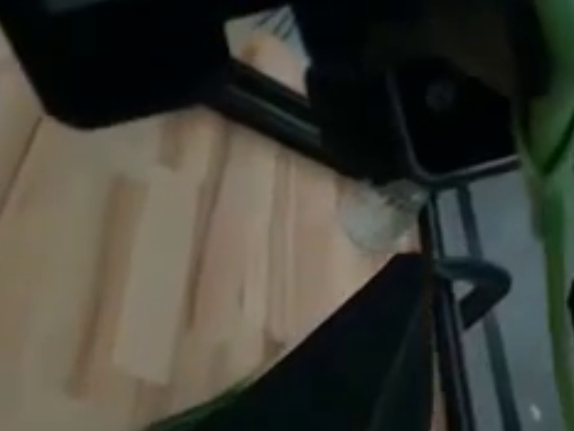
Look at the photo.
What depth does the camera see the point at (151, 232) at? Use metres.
0.645 m from the camera.

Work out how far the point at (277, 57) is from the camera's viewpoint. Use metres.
0.888 m from the camera.

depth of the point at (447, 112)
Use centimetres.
The depth is 20.0 cm.

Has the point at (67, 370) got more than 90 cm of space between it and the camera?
No.

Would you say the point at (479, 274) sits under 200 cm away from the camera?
Yes.

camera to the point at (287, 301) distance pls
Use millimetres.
It's roughly 679 mm from the lens.

